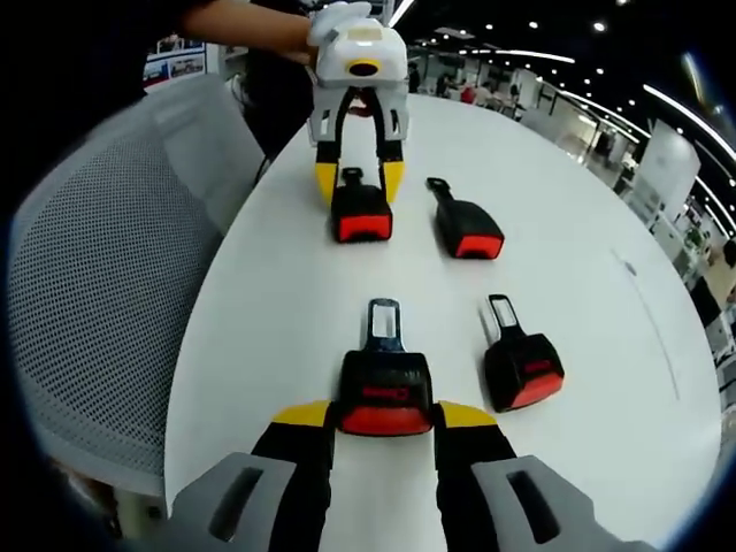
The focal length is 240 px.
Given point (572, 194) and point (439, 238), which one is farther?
point (572, 194)

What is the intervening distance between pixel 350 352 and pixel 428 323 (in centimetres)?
6.9

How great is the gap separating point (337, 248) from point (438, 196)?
5.78 inches

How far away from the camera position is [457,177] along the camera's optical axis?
337 millimetres

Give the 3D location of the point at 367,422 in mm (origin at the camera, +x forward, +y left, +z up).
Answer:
(104, 5, -66)

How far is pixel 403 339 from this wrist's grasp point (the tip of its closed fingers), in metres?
0.048

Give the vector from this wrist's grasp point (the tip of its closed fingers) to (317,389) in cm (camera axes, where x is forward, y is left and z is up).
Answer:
(1.3, 4.0, -0.3)

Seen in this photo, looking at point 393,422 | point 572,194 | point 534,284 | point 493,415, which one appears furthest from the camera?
point 572,194

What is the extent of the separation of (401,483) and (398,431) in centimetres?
4.1

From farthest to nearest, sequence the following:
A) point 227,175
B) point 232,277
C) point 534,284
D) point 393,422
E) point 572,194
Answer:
point 572,194
point 227,175
point 534,284
point 232,277
point 393,422

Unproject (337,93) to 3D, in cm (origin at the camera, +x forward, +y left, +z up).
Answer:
(18.2, 3.9, 18.7)

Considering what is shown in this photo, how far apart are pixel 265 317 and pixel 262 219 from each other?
128 mm

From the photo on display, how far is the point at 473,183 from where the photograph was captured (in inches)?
13.04

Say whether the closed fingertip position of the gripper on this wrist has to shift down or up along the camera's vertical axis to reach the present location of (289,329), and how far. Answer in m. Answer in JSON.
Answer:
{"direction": "up", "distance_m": 0.030}

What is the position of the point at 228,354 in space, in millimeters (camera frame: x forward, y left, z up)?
(144, 105, -49)

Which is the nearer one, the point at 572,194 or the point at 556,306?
the point at 556,306

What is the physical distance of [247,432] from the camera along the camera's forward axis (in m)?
0.114

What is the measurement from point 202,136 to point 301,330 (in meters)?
0.330

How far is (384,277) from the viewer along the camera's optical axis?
0.198m

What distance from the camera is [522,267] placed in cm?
22.2

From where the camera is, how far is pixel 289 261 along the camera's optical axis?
0.662 feet

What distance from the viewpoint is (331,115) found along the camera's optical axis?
0.634 feet

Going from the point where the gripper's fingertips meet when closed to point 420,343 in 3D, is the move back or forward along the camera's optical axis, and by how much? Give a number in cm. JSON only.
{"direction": "forward", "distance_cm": 3.8}

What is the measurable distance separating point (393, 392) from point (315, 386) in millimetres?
56

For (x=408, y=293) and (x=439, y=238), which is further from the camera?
(x=439, y=238)

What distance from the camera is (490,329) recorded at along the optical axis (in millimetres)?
174

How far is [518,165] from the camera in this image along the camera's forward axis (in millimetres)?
447
